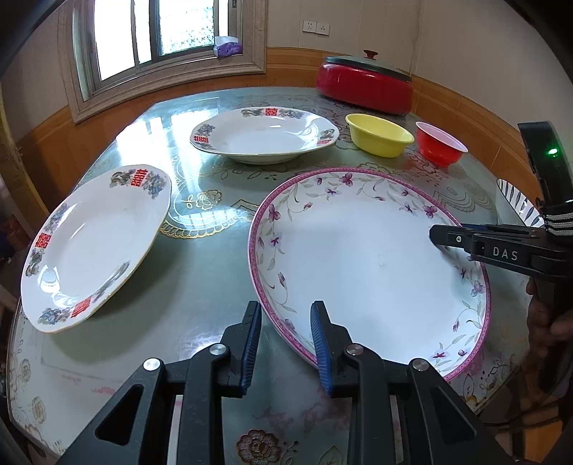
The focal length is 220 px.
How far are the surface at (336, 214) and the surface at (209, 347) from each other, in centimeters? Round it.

Best guess: 16 centimeters.

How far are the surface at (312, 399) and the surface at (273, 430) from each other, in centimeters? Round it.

Best guess: 3 centimeters.

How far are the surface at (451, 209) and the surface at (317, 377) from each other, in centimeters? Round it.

Best guess: 28 centimeters.

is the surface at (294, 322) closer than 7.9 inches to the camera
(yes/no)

Yes.

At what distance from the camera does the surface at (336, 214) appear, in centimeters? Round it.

The camera is 19 centimeters from the surface at (336, 214).

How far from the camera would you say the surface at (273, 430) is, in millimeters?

Looks like 97 millimeters.

